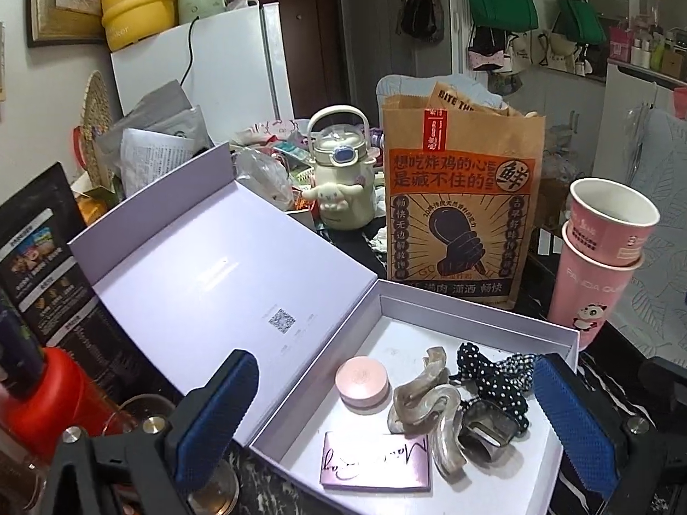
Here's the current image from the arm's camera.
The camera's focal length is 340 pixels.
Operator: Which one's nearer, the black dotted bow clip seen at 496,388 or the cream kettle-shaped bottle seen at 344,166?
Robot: The black dotted bow clip.
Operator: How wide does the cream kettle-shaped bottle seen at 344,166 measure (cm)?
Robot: 9.0 centimetres, roughly.
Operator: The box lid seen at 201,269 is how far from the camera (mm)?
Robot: 294 millimetres from the camera.
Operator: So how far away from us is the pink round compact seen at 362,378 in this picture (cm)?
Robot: About 30.3 centimetres from the camera.
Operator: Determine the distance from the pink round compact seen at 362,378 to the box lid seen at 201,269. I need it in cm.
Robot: Best guess: 19.0 centimetres.
